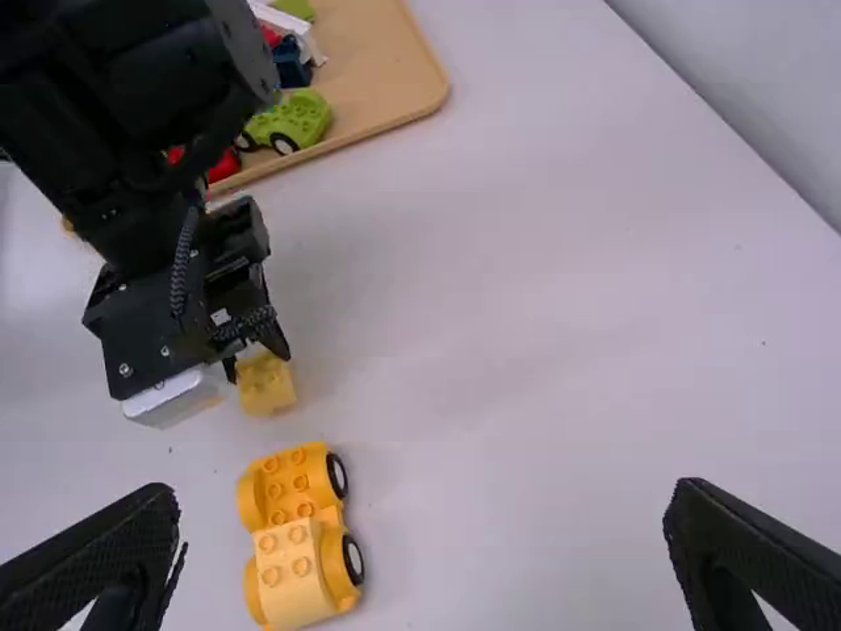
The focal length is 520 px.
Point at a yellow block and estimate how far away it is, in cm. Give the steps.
Location: (266, 383)
Endpoints: (260, 353), (271, 415)
Apparent span = √((271 - 260)² + (415 - 353)²) = 63 px
True span ≈ 4.2 cm
Depth = focal length × true span / apparent span = 520 × 4.2 / 63 = 34.7 cm
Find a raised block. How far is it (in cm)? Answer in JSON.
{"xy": [293, 573], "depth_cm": 25.8}
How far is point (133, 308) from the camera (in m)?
0.245
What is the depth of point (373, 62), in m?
0.513
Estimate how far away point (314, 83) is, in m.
0.514
